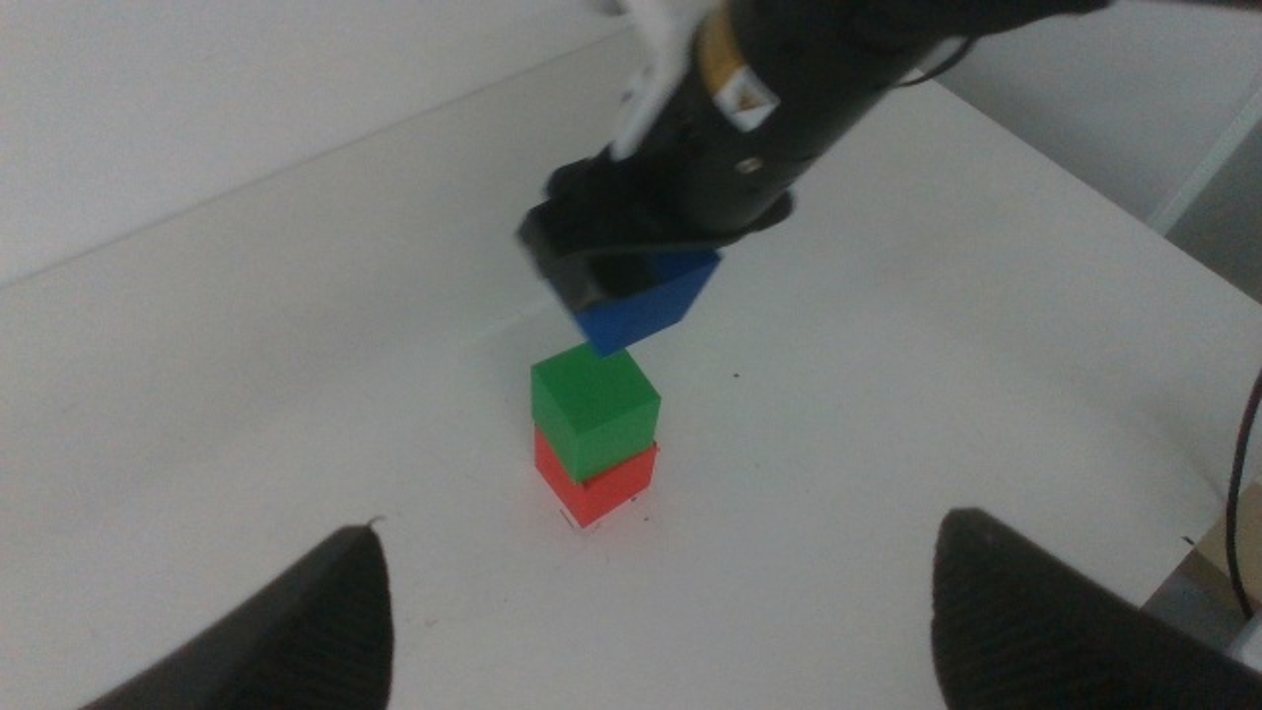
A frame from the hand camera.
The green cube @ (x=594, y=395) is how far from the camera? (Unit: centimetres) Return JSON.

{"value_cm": 46.2}

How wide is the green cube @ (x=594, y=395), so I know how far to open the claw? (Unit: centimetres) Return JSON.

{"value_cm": 6.6}

